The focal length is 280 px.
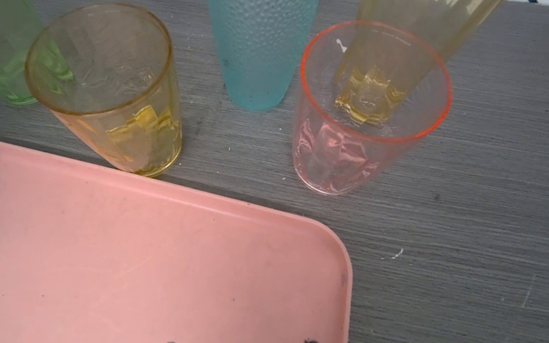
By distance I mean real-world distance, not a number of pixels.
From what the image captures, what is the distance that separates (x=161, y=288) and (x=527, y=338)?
254mm

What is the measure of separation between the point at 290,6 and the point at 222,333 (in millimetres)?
199

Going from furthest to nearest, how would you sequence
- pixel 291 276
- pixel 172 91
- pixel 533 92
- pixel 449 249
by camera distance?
pixel 533 92 > pixel 449 249 > pixel 291 276 > pixel 172 91

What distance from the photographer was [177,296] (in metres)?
0.182

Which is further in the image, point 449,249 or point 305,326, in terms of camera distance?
point 449,249

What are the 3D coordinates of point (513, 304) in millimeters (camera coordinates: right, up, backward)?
(168, -90, -210)

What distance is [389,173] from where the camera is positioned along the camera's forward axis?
248 millimetres

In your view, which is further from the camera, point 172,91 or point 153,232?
point 153,232

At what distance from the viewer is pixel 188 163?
23.2cm

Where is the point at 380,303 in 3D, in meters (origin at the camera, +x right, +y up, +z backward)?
(0.074, -0.089, -0.199)

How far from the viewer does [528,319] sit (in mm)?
207

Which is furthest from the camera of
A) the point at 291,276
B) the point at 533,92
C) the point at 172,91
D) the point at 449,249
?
the point at 533,92

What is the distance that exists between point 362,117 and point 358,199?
2.44 inches

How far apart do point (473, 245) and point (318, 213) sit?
119mm

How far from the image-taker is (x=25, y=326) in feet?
0.528

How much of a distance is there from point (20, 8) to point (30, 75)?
102 mm

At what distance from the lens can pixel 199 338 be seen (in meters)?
0.172

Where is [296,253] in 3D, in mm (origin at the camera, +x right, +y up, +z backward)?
(15, -58, -205)

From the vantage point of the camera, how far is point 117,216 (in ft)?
0.661

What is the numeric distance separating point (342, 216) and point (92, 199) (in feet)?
0.659

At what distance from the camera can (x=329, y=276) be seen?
20.0cm

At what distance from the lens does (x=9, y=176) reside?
0.674 feet

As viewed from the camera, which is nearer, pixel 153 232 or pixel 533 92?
pixel 153 232
